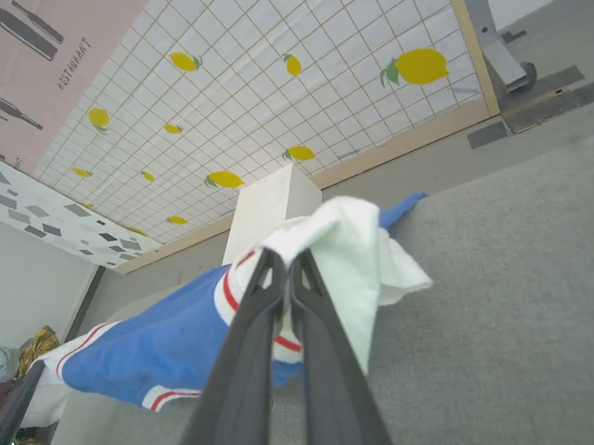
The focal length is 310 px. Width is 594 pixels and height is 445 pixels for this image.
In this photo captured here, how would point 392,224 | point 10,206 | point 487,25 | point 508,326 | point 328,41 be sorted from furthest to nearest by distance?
point 10,206 → point 487,25 → point 328,41 → point 392,224 → point 508,326

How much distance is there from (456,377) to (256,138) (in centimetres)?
72.4

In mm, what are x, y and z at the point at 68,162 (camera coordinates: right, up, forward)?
(-735, 195, 916)

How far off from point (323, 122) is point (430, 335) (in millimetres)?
634

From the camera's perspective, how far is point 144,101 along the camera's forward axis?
0.725m

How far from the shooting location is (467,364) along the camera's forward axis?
182mm

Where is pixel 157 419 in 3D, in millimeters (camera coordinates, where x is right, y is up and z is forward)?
(-152, -215, 318)

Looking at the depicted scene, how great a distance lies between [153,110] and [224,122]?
0.184 m

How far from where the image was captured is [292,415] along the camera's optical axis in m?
0.227

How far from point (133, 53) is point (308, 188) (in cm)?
53.9

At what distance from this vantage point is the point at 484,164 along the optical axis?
0.646 m

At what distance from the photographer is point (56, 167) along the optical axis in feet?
3.101

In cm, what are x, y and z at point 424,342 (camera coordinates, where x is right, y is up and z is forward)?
(8.3, -7.8, 20.4)

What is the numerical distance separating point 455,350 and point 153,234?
128.9 cm

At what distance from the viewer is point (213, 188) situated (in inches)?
38.73

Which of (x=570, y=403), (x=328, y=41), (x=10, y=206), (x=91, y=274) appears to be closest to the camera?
(x=570, y=403)

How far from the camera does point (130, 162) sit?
90.5 cm

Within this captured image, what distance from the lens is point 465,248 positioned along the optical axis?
22.6 centimetres

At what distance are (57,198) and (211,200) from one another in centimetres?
62.0

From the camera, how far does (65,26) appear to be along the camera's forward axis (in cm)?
58.1

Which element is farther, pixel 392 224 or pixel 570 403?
pixel 392 224

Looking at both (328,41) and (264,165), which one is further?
(264,165)

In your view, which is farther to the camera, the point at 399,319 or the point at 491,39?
the point at 491,39
